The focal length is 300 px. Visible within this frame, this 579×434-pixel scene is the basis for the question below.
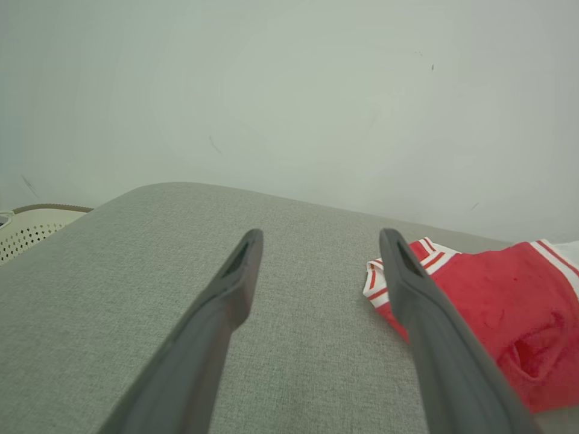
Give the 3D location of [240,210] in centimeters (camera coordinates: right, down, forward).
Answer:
(-6.3, -0.9, 38.9)

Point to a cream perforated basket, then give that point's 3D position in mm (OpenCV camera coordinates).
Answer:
(9, 232), at (-584, 32, 642)

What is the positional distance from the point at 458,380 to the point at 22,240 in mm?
877

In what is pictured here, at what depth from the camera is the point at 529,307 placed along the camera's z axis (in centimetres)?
17.8

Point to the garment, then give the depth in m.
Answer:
(534,313), 0.175 m

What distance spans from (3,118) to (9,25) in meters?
0.189

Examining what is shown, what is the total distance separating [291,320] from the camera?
23.1 centimetres

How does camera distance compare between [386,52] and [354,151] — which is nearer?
[386,52]

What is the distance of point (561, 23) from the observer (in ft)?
1.374

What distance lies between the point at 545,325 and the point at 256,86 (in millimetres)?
524

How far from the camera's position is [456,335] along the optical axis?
0.062 meters

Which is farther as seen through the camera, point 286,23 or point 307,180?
point 307,180

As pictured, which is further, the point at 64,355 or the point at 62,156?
the point at 62,156

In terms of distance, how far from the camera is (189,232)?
1.071 ft

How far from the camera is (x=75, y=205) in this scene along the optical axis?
0.697m

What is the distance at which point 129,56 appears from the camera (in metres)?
0.545

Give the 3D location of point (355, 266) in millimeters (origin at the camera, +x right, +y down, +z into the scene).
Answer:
(67, 50, 299)

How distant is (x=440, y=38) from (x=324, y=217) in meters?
0.368

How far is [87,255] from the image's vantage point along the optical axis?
11.34 inches
